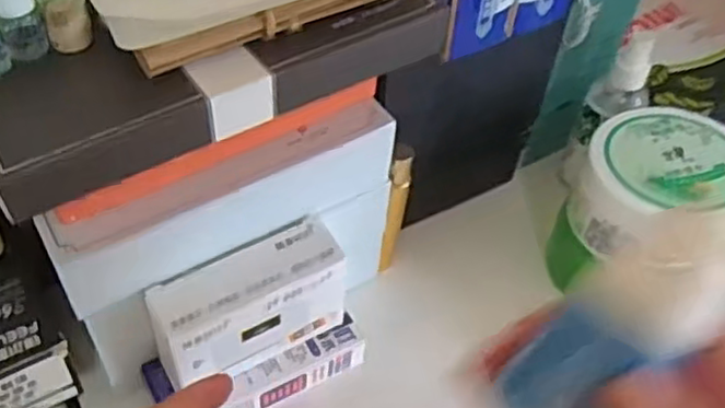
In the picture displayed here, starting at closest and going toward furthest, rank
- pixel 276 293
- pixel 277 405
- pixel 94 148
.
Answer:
pixel 94 148 < pixel 276 293 < pixel 277 405

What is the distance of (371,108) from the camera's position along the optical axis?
42.8cm

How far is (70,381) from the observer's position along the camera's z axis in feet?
1.32

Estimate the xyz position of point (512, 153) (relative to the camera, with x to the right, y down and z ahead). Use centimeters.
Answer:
(10.9, -3.7, 58.2)

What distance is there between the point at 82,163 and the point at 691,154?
35.0cm

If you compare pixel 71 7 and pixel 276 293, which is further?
pixel 276 293

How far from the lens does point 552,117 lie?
589 millimetres

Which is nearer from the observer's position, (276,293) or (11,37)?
(11,37)

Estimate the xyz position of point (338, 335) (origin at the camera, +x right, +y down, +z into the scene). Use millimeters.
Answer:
(-16, 83, 466)

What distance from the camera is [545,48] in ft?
1.63

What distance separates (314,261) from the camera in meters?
0.41

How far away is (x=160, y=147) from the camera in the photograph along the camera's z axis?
342mm

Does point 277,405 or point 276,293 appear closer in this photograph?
point 276,293

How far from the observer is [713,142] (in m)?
0.48

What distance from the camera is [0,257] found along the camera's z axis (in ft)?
1.37

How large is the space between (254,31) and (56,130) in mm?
117

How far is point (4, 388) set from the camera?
37.6cm

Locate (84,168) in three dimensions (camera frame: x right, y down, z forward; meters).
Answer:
(-0.126, -0.016, 0.321)

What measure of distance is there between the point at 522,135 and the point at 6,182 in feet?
1.26

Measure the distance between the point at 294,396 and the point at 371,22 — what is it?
0.778ft

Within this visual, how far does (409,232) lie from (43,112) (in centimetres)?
35.4

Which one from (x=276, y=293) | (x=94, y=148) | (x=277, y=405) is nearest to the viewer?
(x=94, y=148)
